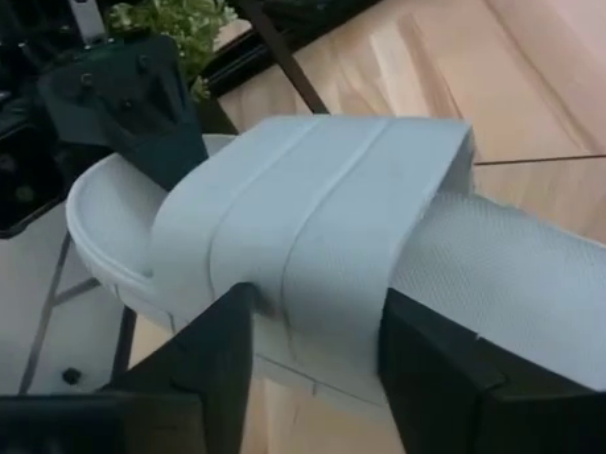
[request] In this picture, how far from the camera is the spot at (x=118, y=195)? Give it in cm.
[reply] 16.5 centimetres
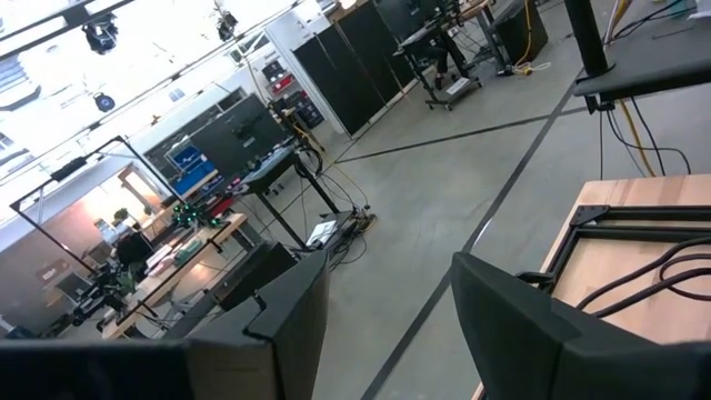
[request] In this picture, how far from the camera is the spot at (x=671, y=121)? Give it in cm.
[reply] 211.7 centimetres
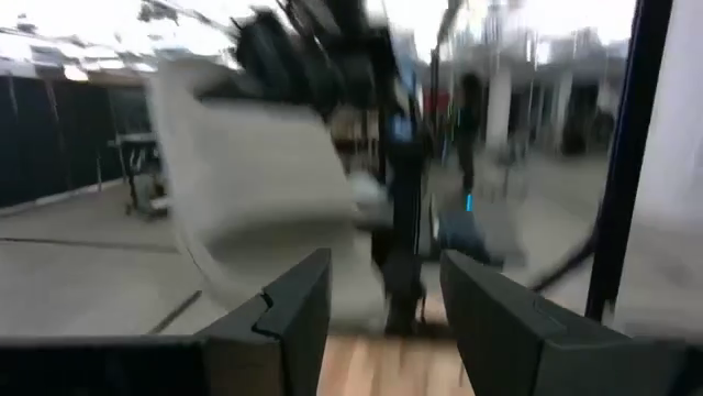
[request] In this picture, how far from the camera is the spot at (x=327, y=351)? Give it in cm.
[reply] 69.3 centimetres
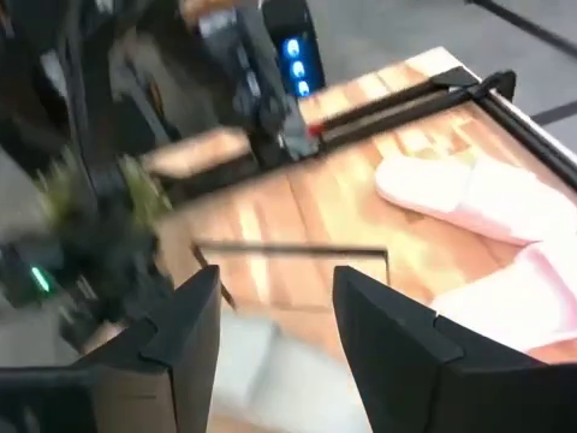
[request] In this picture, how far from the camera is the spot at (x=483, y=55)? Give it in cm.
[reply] 218.6 centimetres
